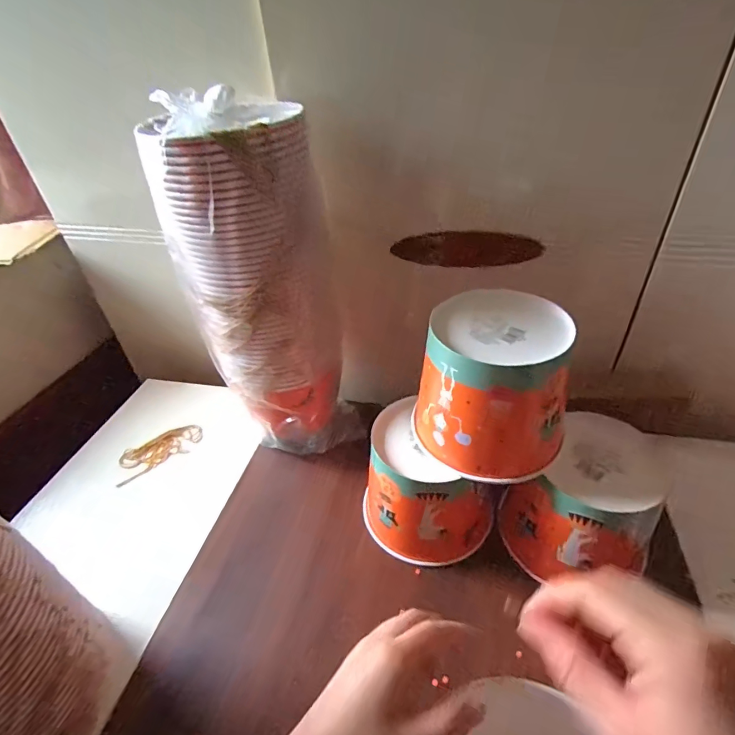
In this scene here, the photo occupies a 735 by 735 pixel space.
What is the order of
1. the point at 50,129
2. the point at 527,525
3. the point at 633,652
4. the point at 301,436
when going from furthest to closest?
the point at 50,129 > the point at 301,436 > the point at 527,525 > the point at 633,652

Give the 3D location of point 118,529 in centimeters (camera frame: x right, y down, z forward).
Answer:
(-36.4, 23.7, 62.2)

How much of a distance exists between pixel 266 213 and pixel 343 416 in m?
0.356

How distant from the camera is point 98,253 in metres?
0.850

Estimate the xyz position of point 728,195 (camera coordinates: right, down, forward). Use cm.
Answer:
(63.7, -30.4, 75.0)

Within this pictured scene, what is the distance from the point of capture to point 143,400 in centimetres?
74.8

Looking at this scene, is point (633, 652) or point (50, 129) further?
point (50, 129)

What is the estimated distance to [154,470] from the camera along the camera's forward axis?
2.136 feet

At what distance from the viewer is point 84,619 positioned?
0.418 metres

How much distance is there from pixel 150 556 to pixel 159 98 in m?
0.612

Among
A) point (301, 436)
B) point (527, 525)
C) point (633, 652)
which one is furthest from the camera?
point (301, 436)

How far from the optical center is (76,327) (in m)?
0.945

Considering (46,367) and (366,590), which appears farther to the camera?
(46,367)

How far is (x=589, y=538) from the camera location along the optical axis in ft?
1.377

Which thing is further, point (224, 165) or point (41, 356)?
point (41, 356)

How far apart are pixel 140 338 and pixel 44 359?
19.3cm

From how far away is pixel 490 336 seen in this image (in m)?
0.404

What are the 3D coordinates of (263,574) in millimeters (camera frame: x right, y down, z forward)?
(-122, 244, 500)

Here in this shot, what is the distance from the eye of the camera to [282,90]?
0.578 meters

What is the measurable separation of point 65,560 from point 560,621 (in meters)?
0.654

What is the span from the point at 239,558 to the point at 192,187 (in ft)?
1.363

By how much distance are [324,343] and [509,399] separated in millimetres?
278

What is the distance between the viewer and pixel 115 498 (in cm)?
62.3
